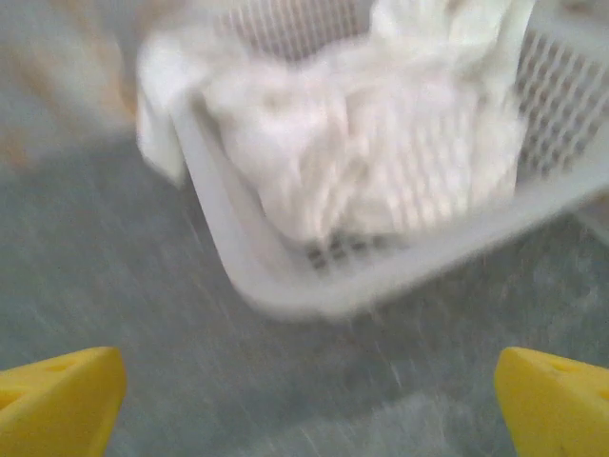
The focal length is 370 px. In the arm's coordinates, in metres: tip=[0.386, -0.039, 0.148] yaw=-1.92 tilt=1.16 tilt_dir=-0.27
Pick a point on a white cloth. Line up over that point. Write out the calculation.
White cloth: pixel (390, 133)
Spot straight below the gripper: (352, 455)
Gap right in the image ≈ 0.042 m
Gap up in the image ≈ 0.165 m
Image right, in the arm's axes = (cos(yaw), sin(yaw)) = (cos(-1.92), sin(-1.92)) = (-0.342, -0.940)
Image up, in the arm's axes = (-sin(yaw), cos(yaw)) = (0.940, -0.342)
Move = gap right × image right + gap up × image up = 0.042 × (-0.342, -0.940) + 0.165 × (0.940, -0.342) = (0.141, -0.096) m
Goal = tip + move = (0.386, -0.039) + (0.141, -0.096) = (0.527, -0.135) m
Distance to move = √(0.141² + (-0.096)²) = 0.171 m
Lined up before moving (within 0.02 m)? 0.171 ≥ 0.02, so no
